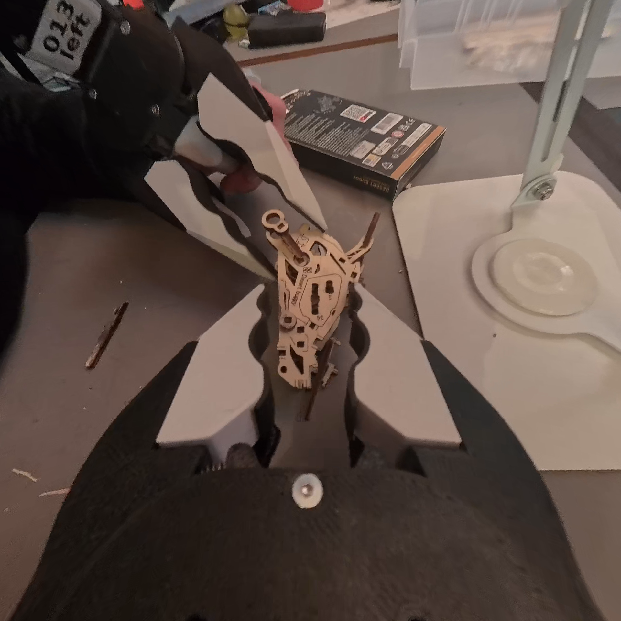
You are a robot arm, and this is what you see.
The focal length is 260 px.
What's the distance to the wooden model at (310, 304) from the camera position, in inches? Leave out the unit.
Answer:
5.7
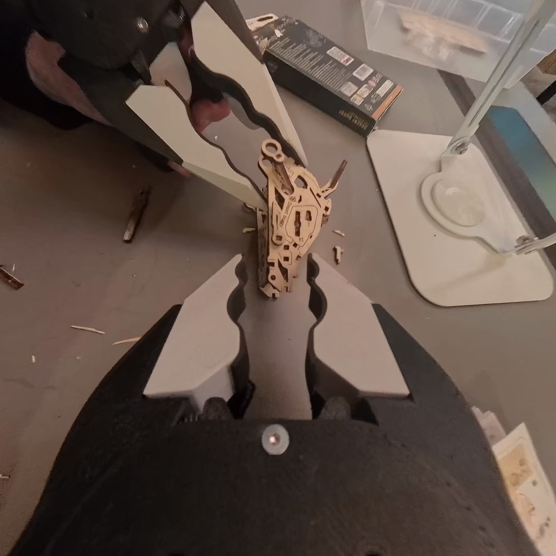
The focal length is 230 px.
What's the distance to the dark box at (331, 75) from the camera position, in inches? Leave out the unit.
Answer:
10.9
